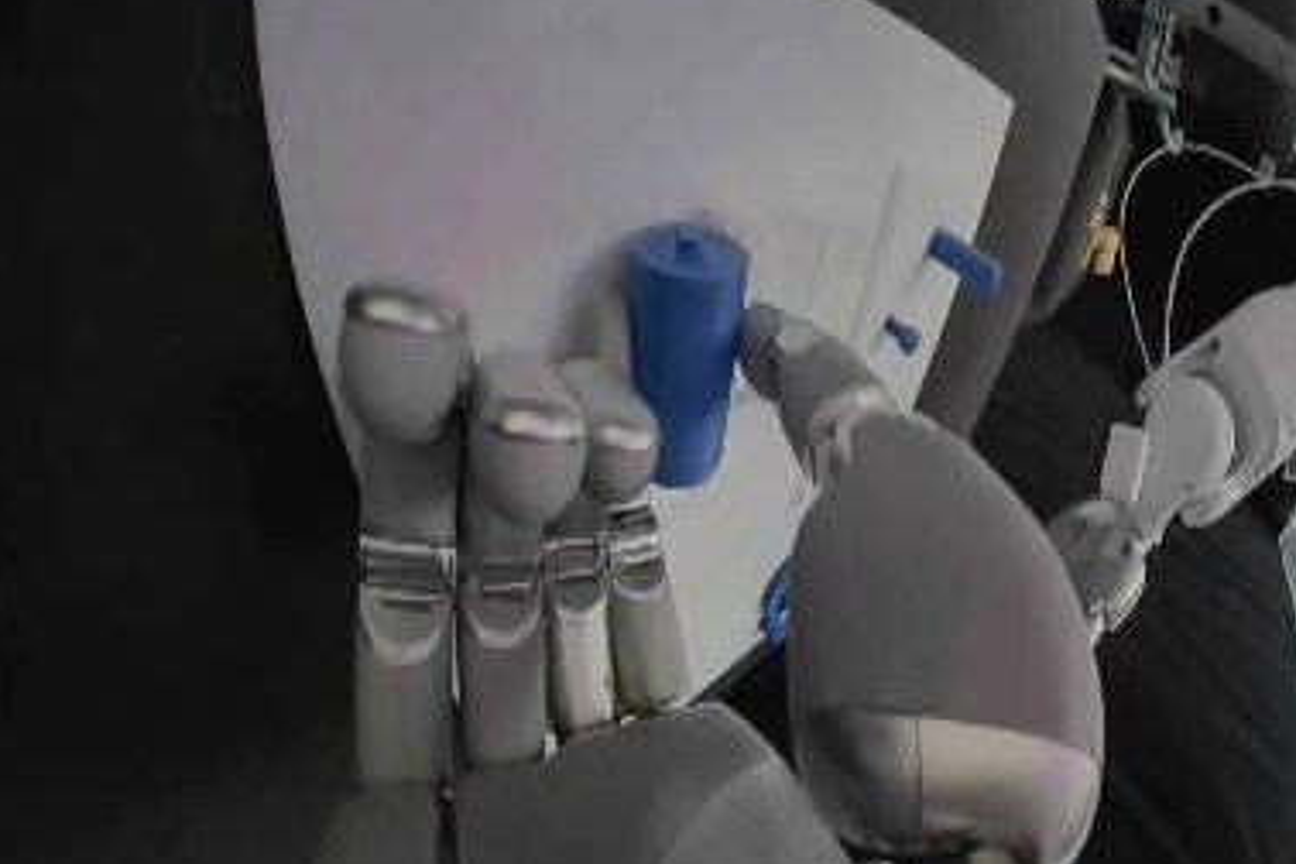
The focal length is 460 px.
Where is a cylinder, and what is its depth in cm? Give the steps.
Pixel: (680, 344)
Edges: (632, 354), (738, 354)
Apparent span = 738 - 632 = 106 px
Physical span ≈ 2.8 cm
Distance from the camera = focal length * physical span / apparent span = 460 * 2.8 / 106 = 12.2 cm
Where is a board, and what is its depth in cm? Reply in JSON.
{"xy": [533, 73], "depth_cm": 8.5}
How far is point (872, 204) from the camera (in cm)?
18.0
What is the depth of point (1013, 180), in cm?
29.8
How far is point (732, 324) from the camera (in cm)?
11.8
